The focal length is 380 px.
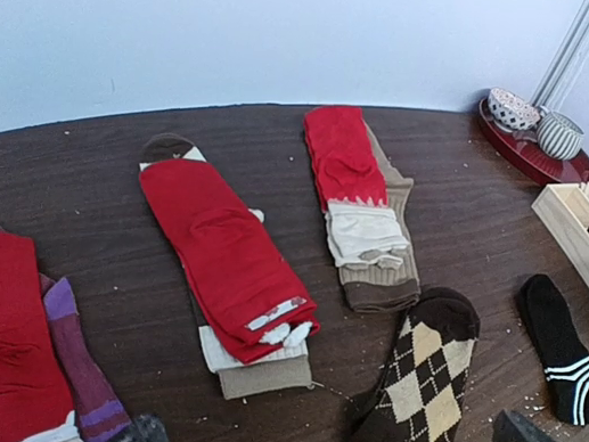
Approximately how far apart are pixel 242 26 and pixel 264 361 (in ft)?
1.384

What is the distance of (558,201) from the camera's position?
0.467 m

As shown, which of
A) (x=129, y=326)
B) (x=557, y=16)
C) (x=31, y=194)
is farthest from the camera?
(x=557, y=16)

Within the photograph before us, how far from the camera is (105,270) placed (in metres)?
0.329

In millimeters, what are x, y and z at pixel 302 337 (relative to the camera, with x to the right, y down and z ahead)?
(6, 93, 297)

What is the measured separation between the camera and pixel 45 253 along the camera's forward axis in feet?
1.074

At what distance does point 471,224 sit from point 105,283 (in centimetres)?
42.8

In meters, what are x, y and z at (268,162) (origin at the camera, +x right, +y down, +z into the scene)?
(-0.033, -0.072, 0.471)

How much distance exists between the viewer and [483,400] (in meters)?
0.296

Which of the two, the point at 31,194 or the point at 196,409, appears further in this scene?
the point at 31,194

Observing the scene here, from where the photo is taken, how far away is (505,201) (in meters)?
0.515

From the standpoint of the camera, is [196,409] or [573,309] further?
[573,309]

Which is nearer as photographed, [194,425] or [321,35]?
[194,425]

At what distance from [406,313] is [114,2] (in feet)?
1.600

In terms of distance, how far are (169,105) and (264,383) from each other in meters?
0.421

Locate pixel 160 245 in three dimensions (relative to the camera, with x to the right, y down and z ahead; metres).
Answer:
(-0.132, 0.023, 0.359)

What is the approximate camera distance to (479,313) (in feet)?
1.197

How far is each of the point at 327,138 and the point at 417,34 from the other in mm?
262

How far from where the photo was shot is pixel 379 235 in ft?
1.276

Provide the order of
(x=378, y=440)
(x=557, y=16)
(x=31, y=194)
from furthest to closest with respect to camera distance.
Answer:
(x=557, y=16)
(x=31, y=194)
(x=378, y=440)

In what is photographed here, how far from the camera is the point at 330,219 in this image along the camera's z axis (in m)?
0.390

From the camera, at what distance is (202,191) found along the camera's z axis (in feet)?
1.252

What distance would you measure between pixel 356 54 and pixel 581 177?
1.727ft
